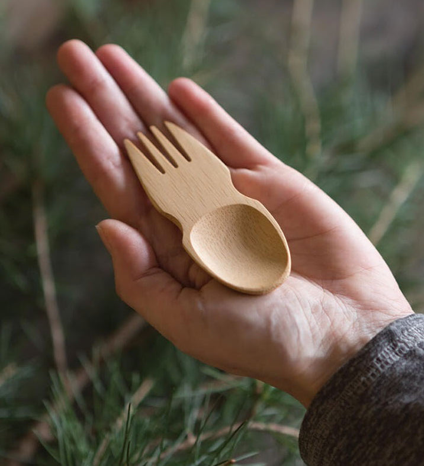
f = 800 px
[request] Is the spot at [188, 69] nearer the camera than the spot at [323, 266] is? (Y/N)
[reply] N
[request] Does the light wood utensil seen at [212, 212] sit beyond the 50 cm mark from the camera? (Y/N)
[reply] N
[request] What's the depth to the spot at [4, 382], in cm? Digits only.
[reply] 36.1
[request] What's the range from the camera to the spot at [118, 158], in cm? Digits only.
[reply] 36.2
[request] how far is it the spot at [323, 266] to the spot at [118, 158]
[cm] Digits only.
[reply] 10.3
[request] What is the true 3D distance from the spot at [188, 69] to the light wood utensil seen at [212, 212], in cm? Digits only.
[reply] 13.5
